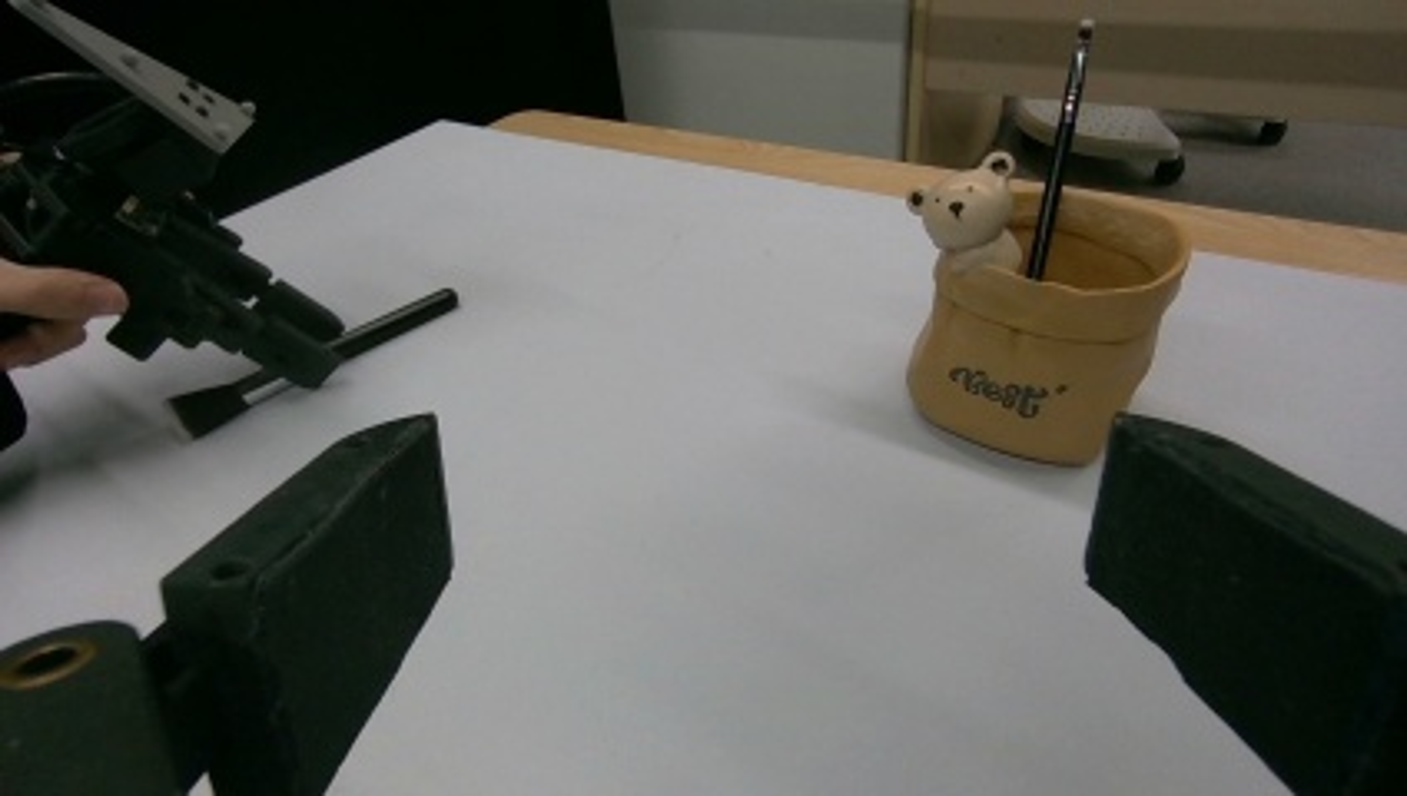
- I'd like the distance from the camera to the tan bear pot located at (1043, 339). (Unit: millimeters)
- Approximately 232 millimeters.
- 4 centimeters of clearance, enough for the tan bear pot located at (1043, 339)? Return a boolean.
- false
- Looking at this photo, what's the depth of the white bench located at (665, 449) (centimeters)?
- The white bench located at (665, 449) sits about 30 centimeters away.
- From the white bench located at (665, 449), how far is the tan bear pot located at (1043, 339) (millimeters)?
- Roughly 147 millimeters in a straight line.
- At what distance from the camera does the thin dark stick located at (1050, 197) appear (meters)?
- About 0.26 meters.
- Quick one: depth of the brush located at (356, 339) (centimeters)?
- Close to 38 centimeters.
